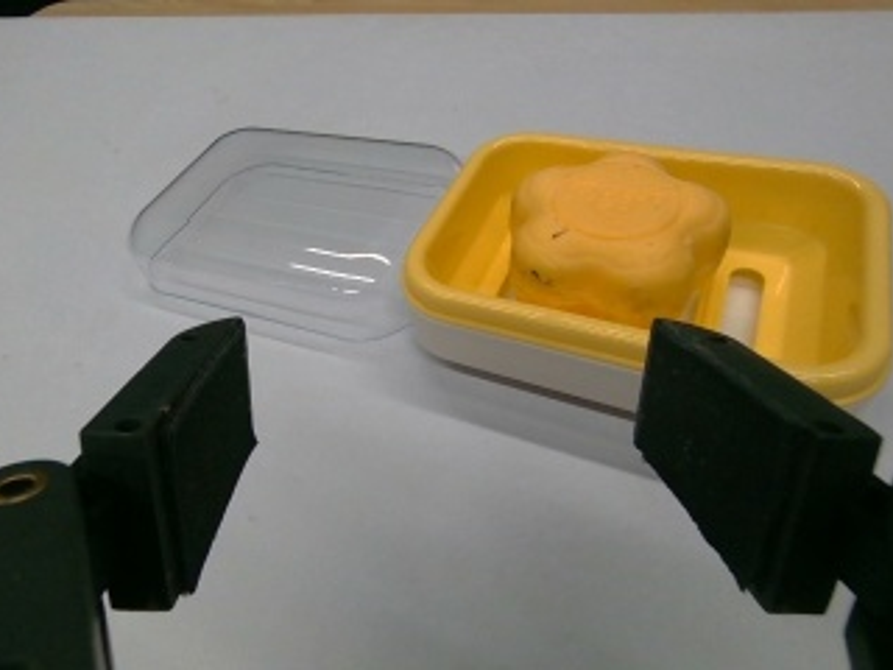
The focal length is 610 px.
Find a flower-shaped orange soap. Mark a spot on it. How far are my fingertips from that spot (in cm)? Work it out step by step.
Where the fingertips would meet: pixel (440, 370), depth: about 11.2 cm
Flower-shaped orange soap: pixel (615, 233), depth: about 16.8 cm
Forward = object depth - fingertip depth = 16.8 - 11.2 = 5.6 cm
Right of the fingertips: about 5.3 cm
Down from the fingertips: about -3.5 cm
Total distance = sqrt(forward^2 + right^2 + down^2) = sqrt(5.6^2 + 5.3^2 + (-3.5)^2) = 8.5 cm
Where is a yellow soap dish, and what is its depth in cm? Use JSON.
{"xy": [841, 263], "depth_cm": 17.9}
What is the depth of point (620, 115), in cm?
28.8
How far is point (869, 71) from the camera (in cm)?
28.1
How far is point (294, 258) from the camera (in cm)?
25.6
